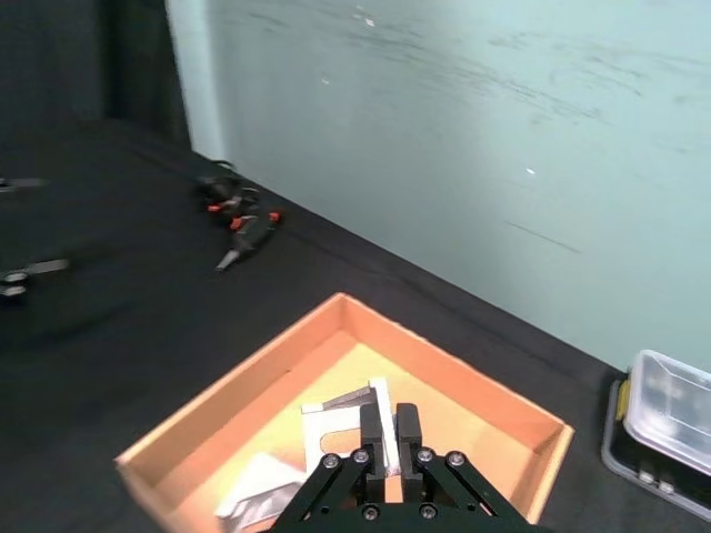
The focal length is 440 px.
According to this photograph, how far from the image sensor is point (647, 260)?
1.922 ft

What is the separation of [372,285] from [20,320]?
1.021ft

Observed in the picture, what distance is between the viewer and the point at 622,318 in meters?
0.641

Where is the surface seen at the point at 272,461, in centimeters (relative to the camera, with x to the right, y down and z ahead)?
(-4.8, 11.3, 25.4)

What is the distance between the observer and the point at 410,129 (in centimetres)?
72.9

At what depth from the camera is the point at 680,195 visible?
1.738 ft

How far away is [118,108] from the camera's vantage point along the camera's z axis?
793 millimetres

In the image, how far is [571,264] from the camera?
25.74 inches

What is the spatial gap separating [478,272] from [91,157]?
62.8 centimetres

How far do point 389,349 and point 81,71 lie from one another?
0.715 meters

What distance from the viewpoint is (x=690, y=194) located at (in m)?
0.523

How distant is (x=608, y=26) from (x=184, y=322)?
56.7 centimetres

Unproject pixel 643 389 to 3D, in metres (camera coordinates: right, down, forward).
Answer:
(0.207, 0.087, 0.311)

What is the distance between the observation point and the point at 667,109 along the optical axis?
1.649 ft

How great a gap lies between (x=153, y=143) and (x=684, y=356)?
0.831 meters

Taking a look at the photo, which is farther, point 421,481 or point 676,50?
point 676,50

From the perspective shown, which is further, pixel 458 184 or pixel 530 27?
pixel 458 184

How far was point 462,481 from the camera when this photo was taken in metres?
0.127

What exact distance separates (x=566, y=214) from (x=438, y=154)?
0.219 meters

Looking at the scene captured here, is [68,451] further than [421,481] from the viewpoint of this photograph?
Yes

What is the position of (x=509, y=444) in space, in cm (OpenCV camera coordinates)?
(11.4, 13.1, 32.0)

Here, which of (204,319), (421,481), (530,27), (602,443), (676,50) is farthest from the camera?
(530,27)

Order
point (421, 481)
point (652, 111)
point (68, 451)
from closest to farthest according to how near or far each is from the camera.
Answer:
1. point (421, 481)
2. point (68, 451)
3. point (652, 111)
